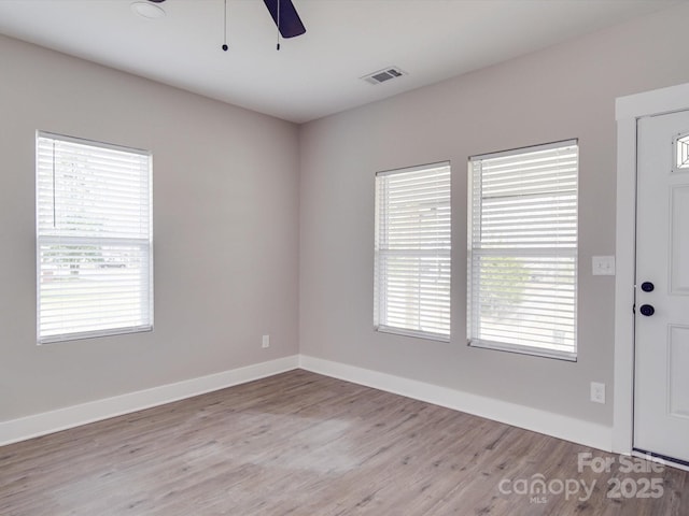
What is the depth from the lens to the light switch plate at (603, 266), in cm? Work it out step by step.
Edge pixels: (591, 265), (614, 265)
True span across the line of sight ≈ 15.5 cm
Span in the image = 614 − 591 = 23 px
Focal length ≈ 420 px
Depth = focal length × true span / span in the image = 420 × 15.5 / 23 = 283.0 cm
